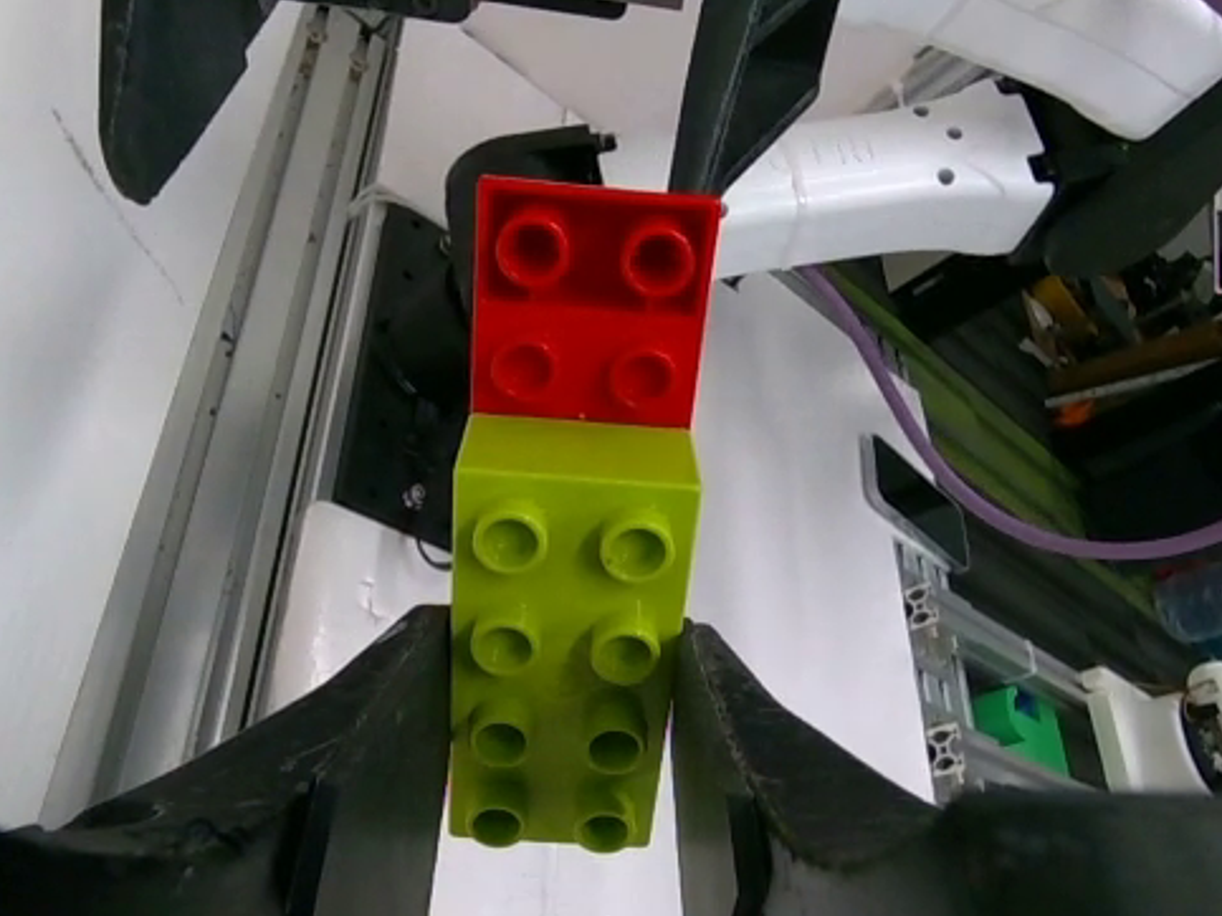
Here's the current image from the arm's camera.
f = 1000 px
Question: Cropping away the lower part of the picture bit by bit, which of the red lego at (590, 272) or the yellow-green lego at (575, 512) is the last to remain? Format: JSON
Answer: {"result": "the red lego"}

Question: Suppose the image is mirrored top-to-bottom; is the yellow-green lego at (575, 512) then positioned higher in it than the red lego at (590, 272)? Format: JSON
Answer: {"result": "yes"}

